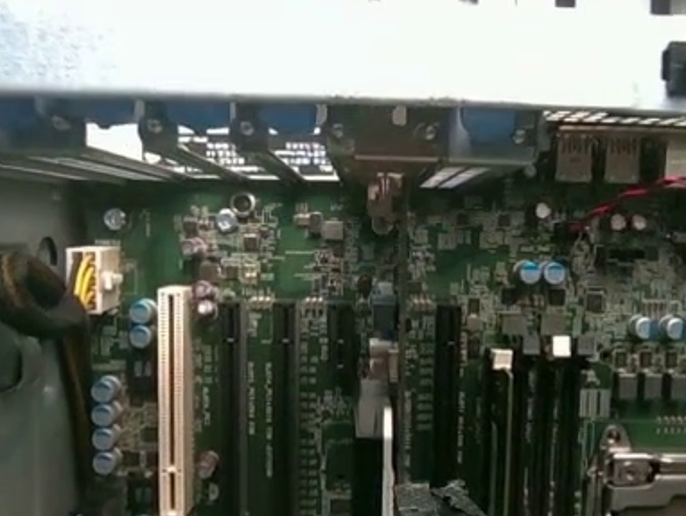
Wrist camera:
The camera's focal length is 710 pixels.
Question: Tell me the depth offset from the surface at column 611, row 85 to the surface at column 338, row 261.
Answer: Roughly 6.0 inches.

